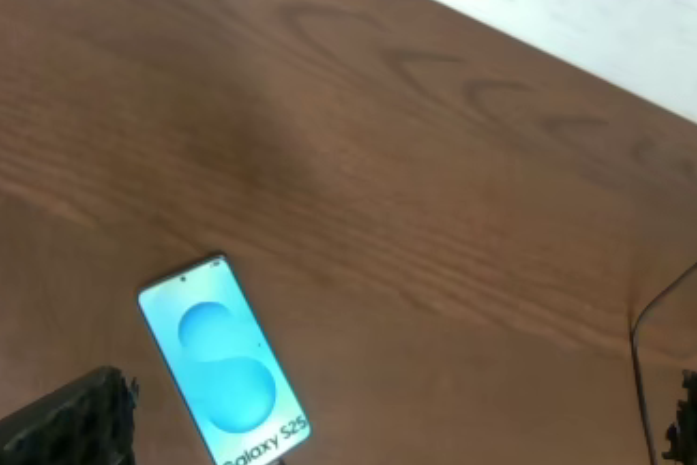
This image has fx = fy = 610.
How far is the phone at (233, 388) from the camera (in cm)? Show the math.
Real size: about 14.5 cm
Edge pixels: (177, 274), (270, 462)
Size in the image = sqrt((270 - 177)^2 + (462 - 274)^2) = 210 px
Depth = focal length * real size / size in the image = 610 * 14.5 / 210 = 42.1 cm
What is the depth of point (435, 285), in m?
0.54
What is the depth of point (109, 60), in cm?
47.6
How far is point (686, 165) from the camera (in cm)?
78.5
